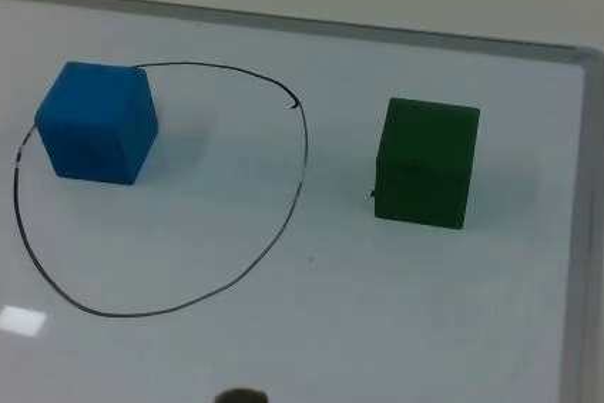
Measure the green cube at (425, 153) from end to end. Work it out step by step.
Actual size ≈ 6.6 cm
Edge pixels: (416, 223), (433, 103)
Size in pixels = sqrt((433 - 416)^2 + (223 - 103)^2) = 121 px
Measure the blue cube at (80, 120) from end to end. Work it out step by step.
Actual size ≈ 7.4 cm
Edge pixels: (36, 115), (157, 129)
Size in pixels = sqrt((157 - 36)^2 + (129 - 115)^2) = 122 px
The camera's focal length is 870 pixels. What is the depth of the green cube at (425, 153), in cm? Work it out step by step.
Depth = focal length * actual size / size in pixels = 870 * 6.6 / 121 = 47.5 cm
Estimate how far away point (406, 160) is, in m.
0.447
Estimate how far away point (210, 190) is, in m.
0.507
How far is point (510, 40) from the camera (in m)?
0.581
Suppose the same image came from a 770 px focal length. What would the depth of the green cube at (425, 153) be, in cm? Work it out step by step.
Depth = focal length * actual size / size in pixels = 770 * 6.6 / 121 = 42.0 cm
